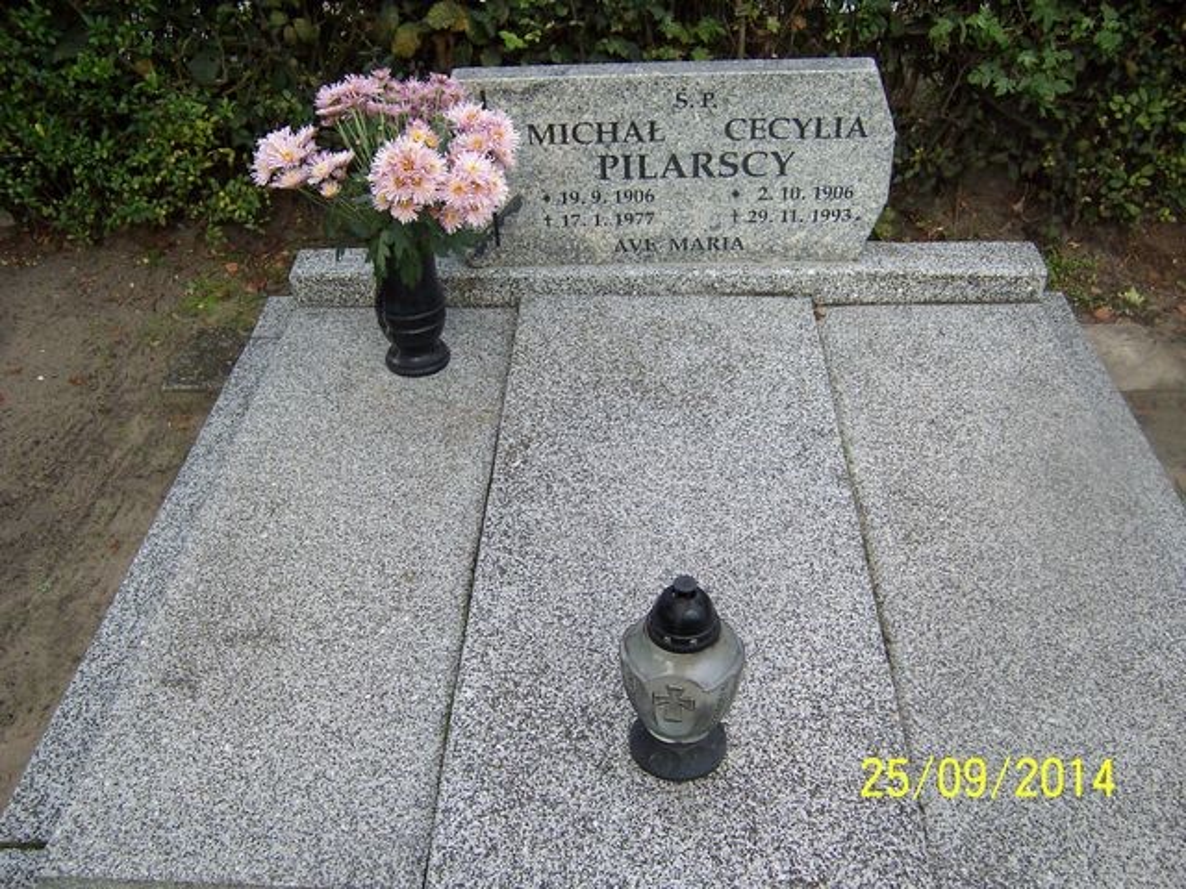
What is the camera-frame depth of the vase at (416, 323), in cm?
223.2
